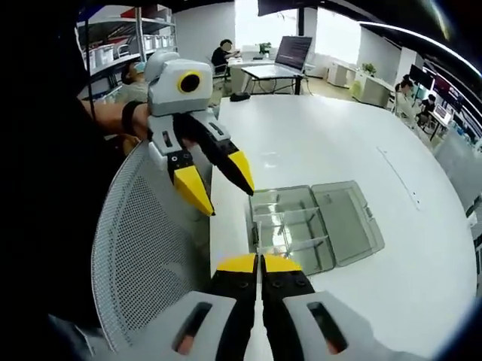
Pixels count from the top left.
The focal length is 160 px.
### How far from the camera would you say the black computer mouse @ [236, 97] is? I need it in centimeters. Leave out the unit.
66.4

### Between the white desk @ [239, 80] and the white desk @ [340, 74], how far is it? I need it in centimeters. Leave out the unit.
313.9

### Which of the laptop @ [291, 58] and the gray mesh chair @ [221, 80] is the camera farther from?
gray mesh chair

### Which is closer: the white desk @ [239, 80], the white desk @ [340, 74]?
white desk @ [239, 80]

